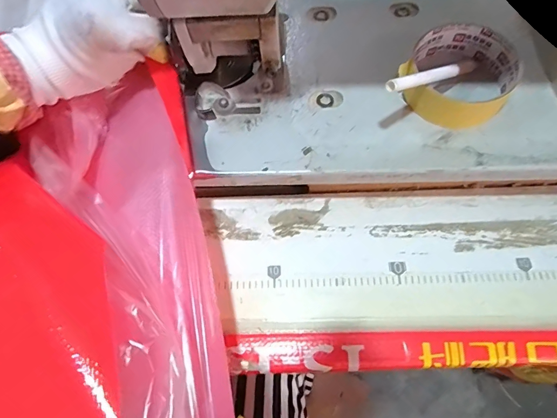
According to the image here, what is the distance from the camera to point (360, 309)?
302 millimetres

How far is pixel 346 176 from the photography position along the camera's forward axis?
0.980 feet

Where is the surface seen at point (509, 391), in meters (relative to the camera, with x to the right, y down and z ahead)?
(0.564, 0.444, 0.940)

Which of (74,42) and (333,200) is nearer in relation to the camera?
(74,42)

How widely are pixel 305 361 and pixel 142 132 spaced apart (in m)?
0.225

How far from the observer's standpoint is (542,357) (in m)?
0.281

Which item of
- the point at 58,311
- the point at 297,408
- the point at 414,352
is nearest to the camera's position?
the point at 58,311

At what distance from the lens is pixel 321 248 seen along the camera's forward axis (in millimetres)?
325

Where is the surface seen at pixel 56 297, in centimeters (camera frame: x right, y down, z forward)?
(-14.3, 5.7, 24.8)

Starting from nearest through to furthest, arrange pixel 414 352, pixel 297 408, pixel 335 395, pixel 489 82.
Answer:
1. pixel 414 352
2. pixel 489 82
3. pixel 297 408
4. pixel 335 395

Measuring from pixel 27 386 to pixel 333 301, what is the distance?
208 mm

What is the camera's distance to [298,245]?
0.327m

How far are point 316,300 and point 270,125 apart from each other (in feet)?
0.478

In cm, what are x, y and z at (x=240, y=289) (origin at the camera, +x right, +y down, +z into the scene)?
(-3.1, 6.5, 31.3)

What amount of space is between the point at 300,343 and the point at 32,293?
0.609 ft

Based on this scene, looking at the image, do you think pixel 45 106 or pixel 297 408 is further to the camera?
pixel 297 408

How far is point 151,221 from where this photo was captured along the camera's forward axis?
286mm

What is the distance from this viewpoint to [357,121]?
0.311 meters

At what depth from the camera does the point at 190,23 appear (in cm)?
26.1

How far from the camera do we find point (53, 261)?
25.6 centimetres

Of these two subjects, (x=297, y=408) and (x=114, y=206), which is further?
(x=297, y=408)

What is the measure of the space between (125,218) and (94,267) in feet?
0.145

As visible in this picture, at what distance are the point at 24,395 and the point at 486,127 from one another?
360 millimetres
